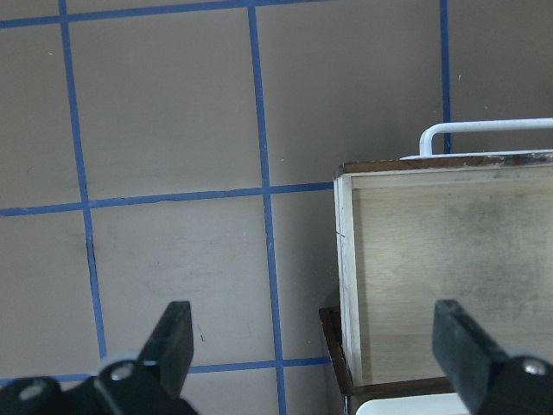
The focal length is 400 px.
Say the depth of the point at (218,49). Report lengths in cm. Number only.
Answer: 51.3
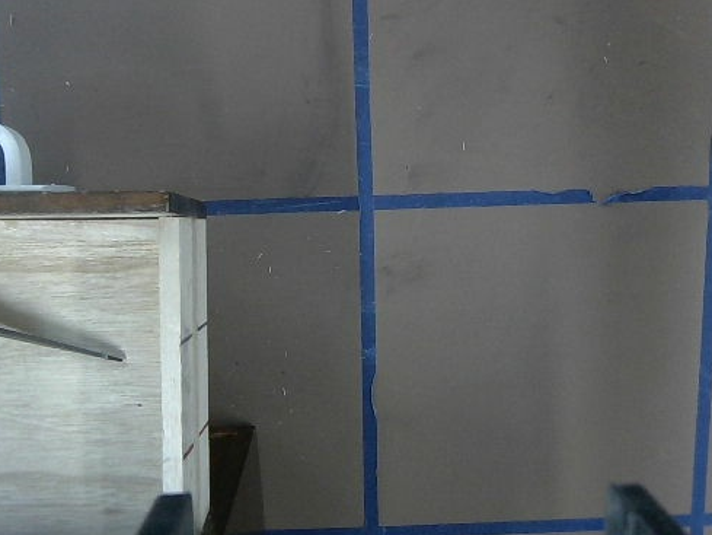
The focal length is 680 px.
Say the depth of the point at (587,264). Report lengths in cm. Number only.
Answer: 46.5
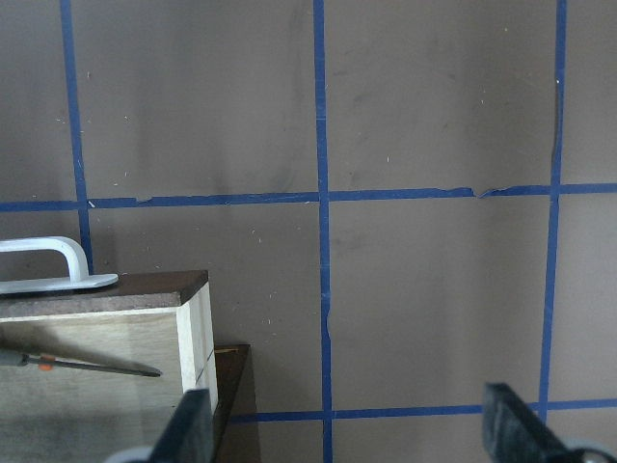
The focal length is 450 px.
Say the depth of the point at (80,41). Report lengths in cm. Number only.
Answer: 42.7
